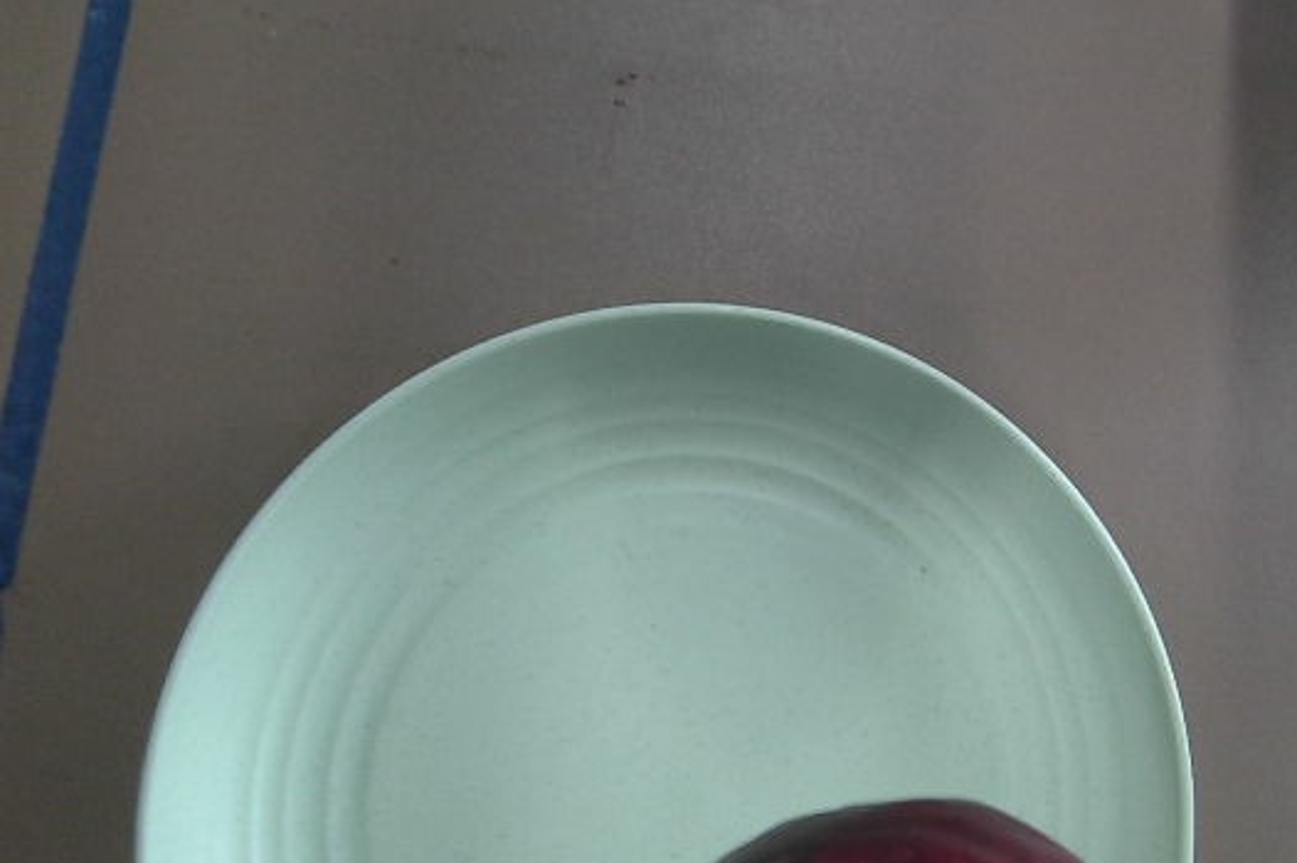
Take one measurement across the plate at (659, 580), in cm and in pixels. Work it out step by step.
Real span: about 21.9 cm
Opposite edges: (145, 796), (1136, 585)
Span in pixels = sqrt((1136 - 145)^2 + (796 - 585)^2) = 1013 px
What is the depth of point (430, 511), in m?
0.262
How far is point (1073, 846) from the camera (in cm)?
27.3
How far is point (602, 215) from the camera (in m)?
0.289
